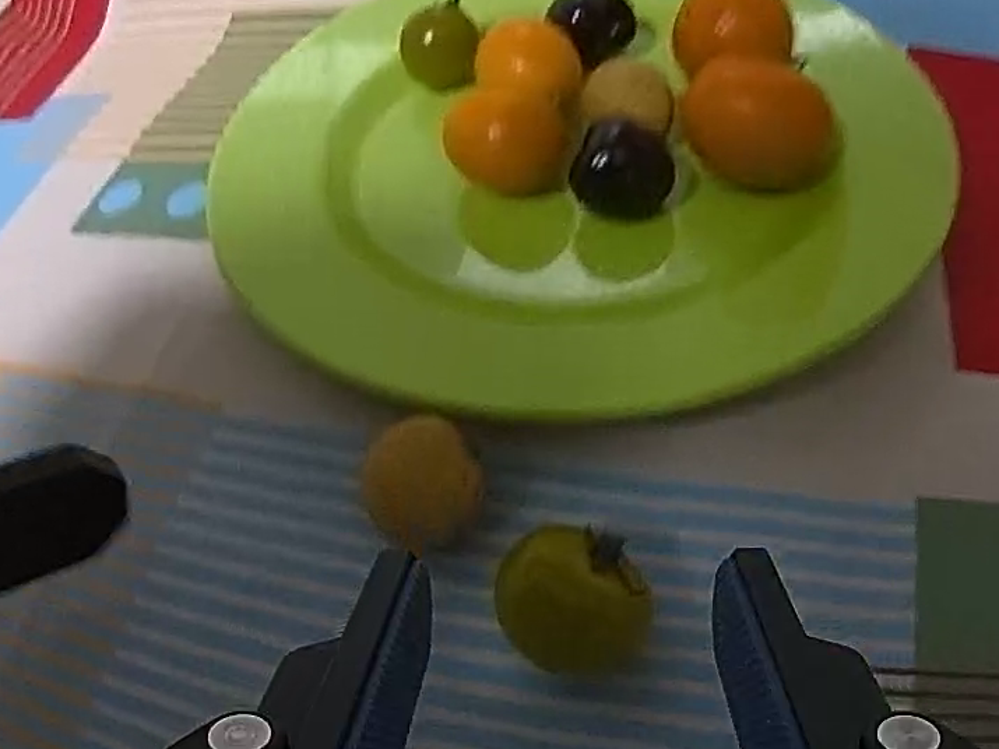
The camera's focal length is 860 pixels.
If this image had been mistakenly mirrored left-to-right, on which side of the small tan round fruit near <424, 482> would the yellow-green tomato near <574, 598> appear, left or right?
[a] right [b] left
Answer: [b] left
To set a cup at the far left of the pair in the image, next to which object should it go, the small tan round fruit near <424, 482> or the yellow-green tomato near <574, 598>?
[a] the small tan round fruit [b] the yellow-green tomato
Answer: [a] the small tan round fruit
